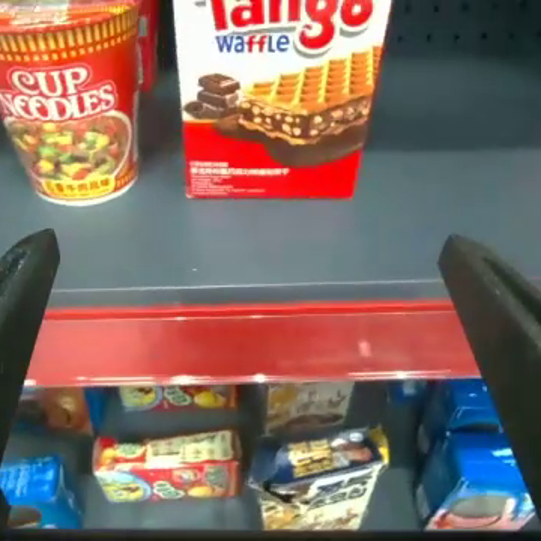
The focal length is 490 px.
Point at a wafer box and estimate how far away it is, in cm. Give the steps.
Position in the image: (284, 98)
Endpoints: (181, 99), (371, 99)
Apparent size = 371 - 181 = 190 px
Physical size ~ 9.4 cm
Distance from the camera = focal length * physical size / apparent size = 490 * 9.4 / 190 = 24.2 cm
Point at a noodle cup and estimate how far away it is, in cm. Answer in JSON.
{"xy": [54, 98], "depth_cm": 23.0}
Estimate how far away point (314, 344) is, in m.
0.236
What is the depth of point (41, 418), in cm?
61.8
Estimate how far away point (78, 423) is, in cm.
61.1
